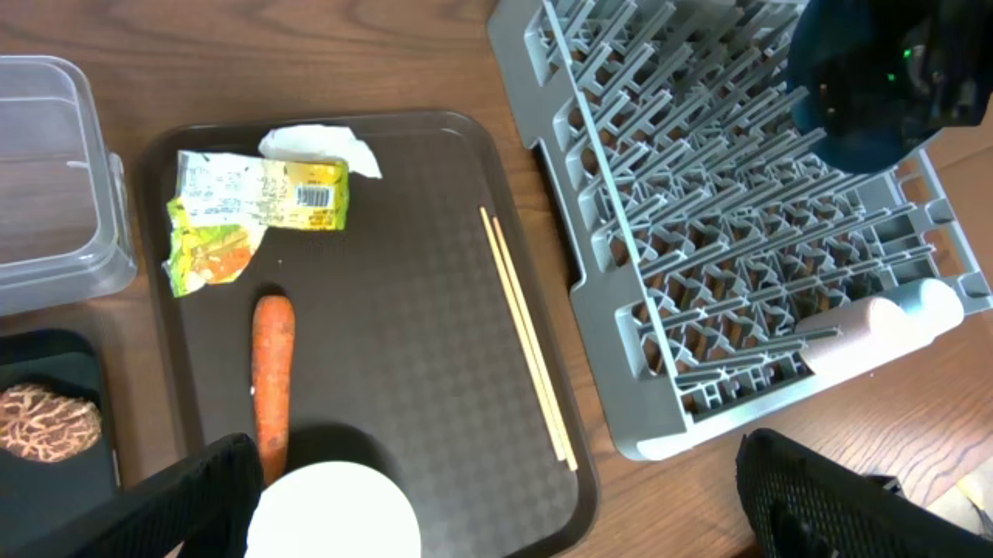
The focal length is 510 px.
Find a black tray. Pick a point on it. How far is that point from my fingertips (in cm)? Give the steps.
Where the fingertips would meet: at (495, 457), depth: about 9.5 cm
Black tray: at (415, 402), depth: about 41.2 cm
Forward = object depth - fingertip depth = 41.2 - 9.5 = 31.7 cm
Right of the fingertips: about -6.9 cm
Down from the fingertips: about 6.7 cm
Total distance = sqrt(forward^2 + right^2 + down^2) = sqrt(31.7^2 + (-6.9)^2 + 6.7^2) = 33.1 cm
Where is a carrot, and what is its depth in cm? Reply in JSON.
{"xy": [273, 324], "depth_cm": 36.7}
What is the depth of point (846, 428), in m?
0.581
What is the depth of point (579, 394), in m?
0.469
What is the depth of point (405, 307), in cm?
43.1
